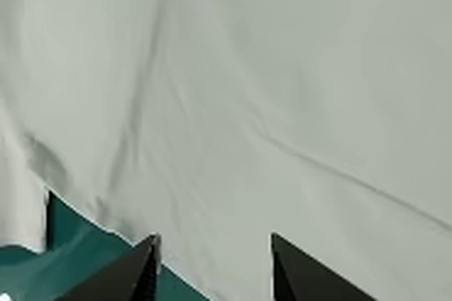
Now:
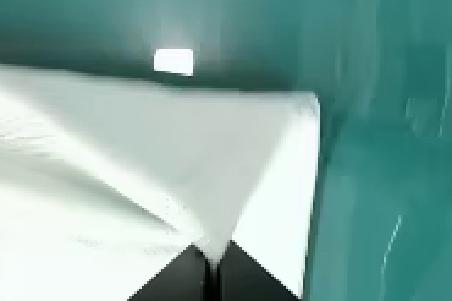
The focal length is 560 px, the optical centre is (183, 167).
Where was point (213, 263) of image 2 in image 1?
on the gripper
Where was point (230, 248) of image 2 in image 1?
on the gripper
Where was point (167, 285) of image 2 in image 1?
on the gripper
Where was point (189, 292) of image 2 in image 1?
on the gripper
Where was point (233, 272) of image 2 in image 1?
on the gripper
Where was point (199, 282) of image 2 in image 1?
on the gripper
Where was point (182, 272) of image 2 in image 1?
on the gripper
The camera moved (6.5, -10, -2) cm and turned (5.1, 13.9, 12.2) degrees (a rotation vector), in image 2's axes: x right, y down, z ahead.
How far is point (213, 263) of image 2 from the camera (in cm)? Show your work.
Same point in image 1: it moves with the camera, so can't triangulate
Depth ≈ 14.8 cm
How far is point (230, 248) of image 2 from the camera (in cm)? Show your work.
Same point in image 1: it moves with the camera, so can't triangulate
Depth ≈ 15.8 cm
